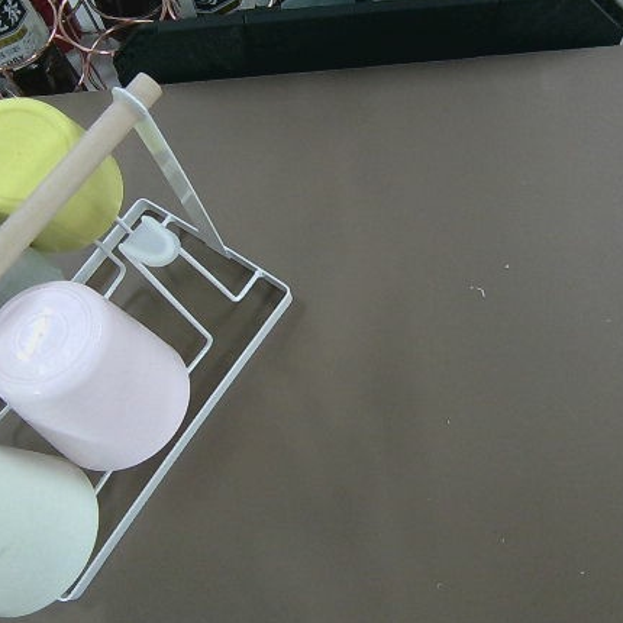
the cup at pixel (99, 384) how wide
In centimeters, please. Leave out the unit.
6.2
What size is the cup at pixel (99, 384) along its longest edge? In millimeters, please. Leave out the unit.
100
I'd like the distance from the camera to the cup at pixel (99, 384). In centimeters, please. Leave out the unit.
28.6
